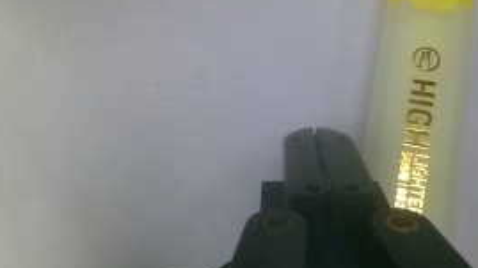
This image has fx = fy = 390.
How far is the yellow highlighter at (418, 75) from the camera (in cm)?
11.4
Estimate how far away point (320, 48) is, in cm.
12.2
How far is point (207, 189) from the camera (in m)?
0.116
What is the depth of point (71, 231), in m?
0.117
